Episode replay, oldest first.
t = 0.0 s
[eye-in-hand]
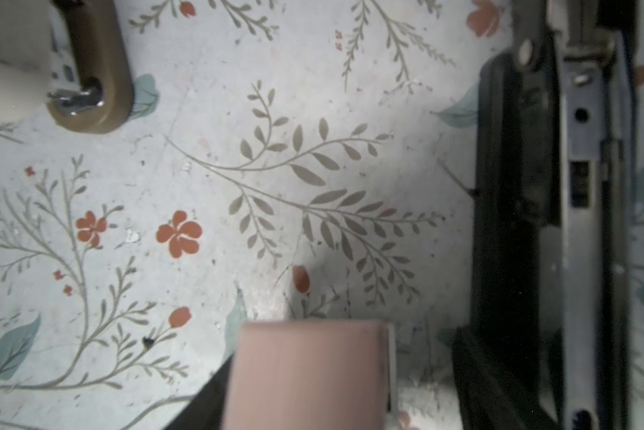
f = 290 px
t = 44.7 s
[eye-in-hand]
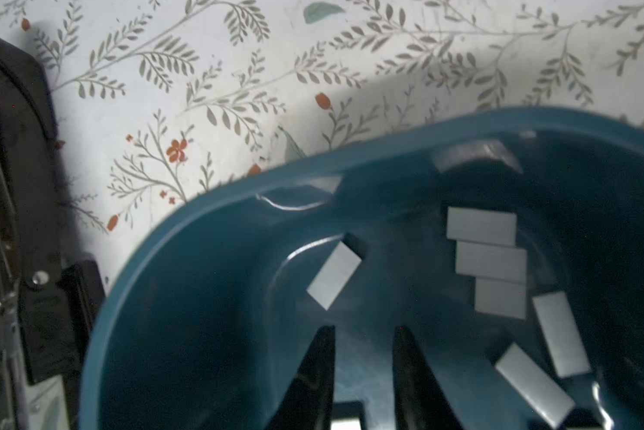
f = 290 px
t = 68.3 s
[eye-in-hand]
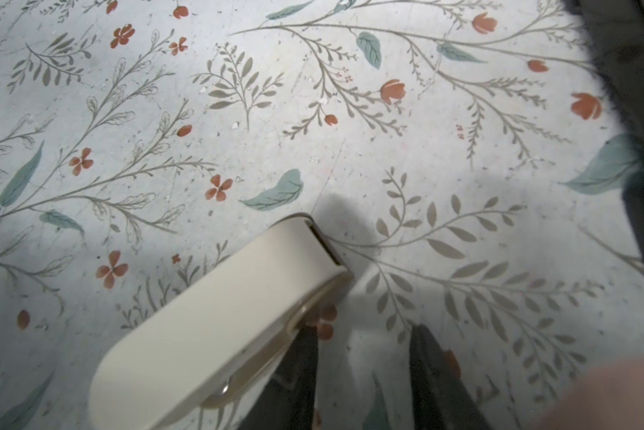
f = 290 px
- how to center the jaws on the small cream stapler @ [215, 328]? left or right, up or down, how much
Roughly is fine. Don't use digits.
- left by four centimetres, up by two centimetres
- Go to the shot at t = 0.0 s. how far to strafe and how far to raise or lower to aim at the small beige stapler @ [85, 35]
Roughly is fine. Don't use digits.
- left by nine centimetres, up by eight centimetres
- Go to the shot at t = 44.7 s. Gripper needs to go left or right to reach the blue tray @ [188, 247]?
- left
